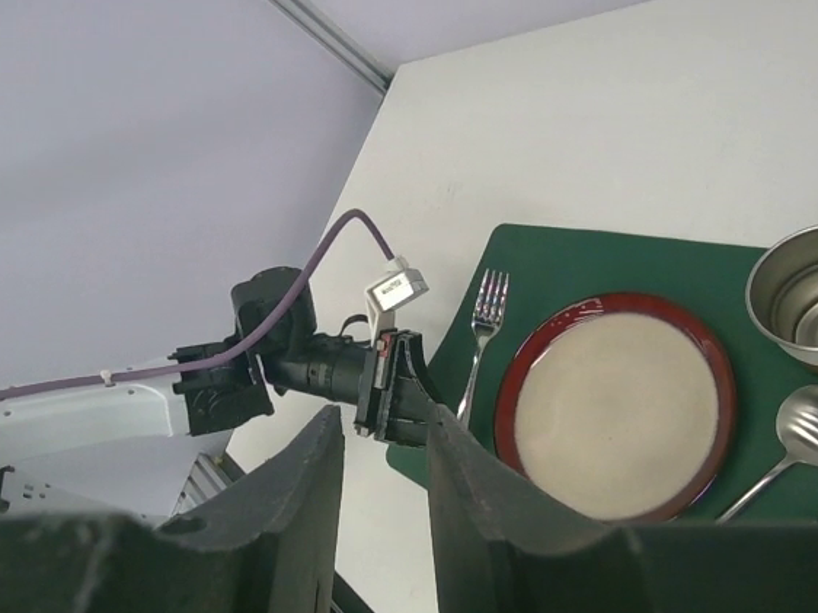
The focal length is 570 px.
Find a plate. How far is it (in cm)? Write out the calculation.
Location: (616, 399)
Endpoints: (523, 345), (720, 464)
Apparent size = √((720 − 523)² + (464 − 345)²) = 230 px
Physical size ≈ 19.3 cm
Depth = focal length × physical size ÷ apparent size = 570 × 19.3 ÷ 230 = 47.8 cm
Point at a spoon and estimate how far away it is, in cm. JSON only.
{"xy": [817, 414], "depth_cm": 34.1}
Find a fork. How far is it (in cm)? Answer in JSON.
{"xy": [494, 289], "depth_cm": 52.5}
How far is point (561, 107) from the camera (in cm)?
62.6
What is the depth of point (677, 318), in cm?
43.2
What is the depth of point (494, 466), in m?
0.100
